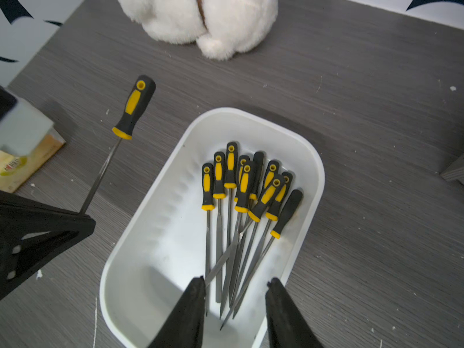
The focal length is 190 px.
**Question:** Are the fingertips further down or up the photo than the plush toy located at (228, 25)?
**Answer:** Down.

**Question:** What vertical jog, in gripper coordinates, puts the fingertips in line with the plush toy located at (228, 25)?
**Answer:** 14.1 centimeters up.

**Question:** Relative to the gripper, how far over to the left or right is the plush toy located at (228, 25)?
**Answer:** 1.6 centimeters to the left.

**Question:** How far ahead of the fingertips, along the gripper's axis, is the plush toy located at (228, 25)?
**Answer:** 26.8 centimeters.

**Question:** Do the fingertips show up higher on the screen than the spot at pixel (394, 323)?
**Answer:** Yes.

